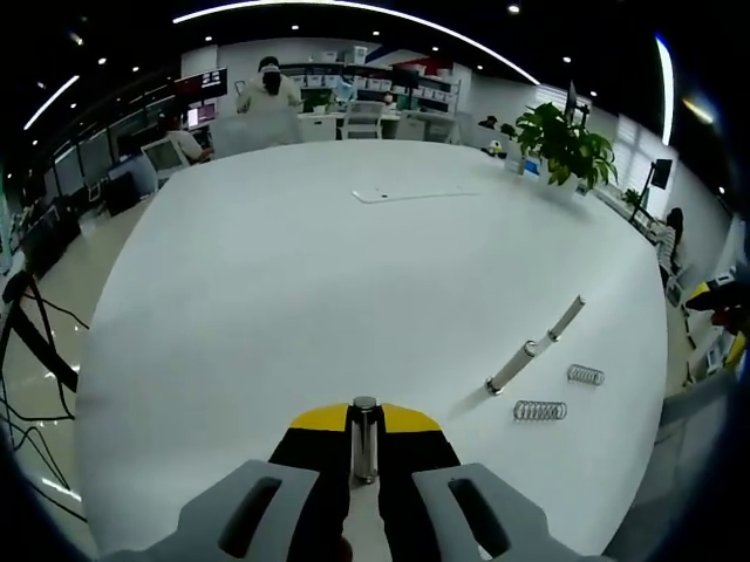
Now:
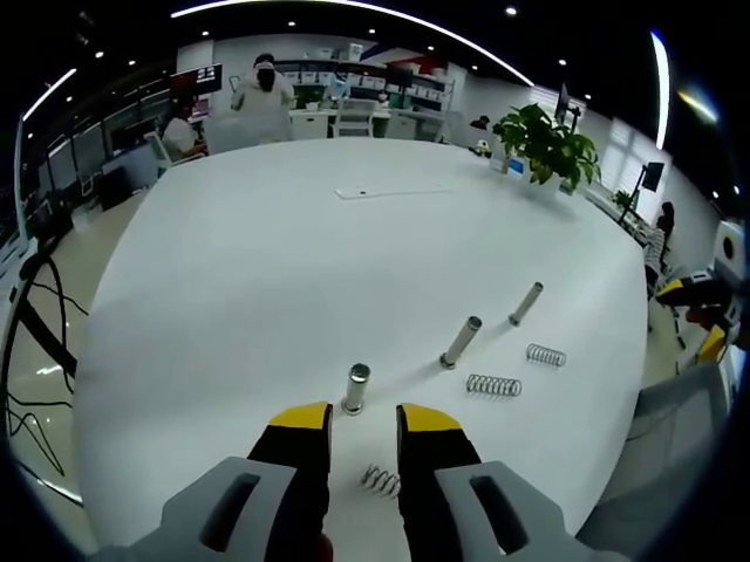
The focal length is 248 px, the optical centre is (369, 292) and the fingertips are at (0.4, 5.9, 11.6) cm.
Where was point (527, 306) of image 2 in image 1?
[568, 321]
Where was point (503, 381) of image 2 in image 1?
[548, 405]
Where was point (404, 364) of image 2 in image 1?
[444, 390]
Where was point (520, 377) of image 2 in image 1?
[564, 399]
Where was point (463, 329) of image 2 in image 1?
[517, 355]
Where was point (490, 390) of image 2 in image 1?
[536, 416]
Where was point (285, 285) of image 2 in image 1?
[303, 300]
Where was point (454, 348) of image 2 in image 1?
[503, 373]
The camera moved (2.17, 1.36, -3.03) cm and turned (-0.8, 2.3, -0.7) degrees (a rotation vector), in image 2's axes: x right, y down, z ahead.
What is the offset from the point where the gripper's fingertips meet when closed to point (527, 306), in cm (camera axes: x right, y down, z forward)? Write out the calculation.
In image 1: (568, 321)
Lens distortion: too large to triangulate
Depth ≈ 22.9 cm
Right of the camera ≈ 17.2 cm
Down from the camera ≈ 1.4 cm
Offset = (right, down, depth) − fingertips = (17.2, 1.4, 22.9) − (0.4, 5.9, 11.6) = (16.8, -4.5, 11.3) cm
If I closed now, would that point be between the fingertips? no
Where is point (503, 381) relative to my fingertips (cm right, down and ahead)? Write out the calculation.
In image 1: (548, 405)
Lens distortion: too large to triangulate
Depth ≈ 19.6 cm
Right of the camera ≈ 12.5 cm
Down from the camera ≈ 8.2 cm
Offset = (right, down, depth) − fingertips = (12.5, 8.2, 19.6) − (0.4, 5.9, 11.6) = (12.1, 2.3, 8.0) cm
If I closed now, would that point be between the fingertips? no
